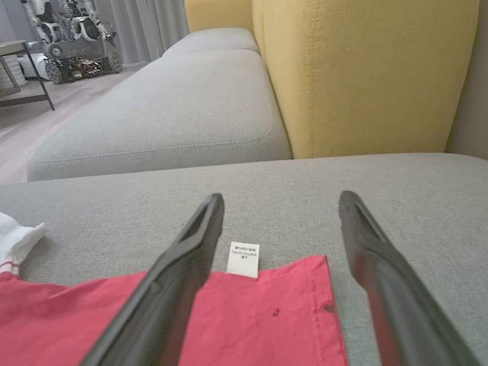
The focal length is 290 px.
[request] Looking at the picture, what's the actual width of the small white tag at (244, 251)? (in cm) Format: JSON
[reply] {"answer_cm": 2.6}
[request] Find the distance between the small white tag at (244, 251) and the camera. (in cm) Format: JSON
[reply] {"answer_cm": 26.0}
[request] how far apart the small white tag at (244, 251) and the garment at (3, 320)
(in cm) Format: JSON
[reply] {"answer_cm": 19.3}
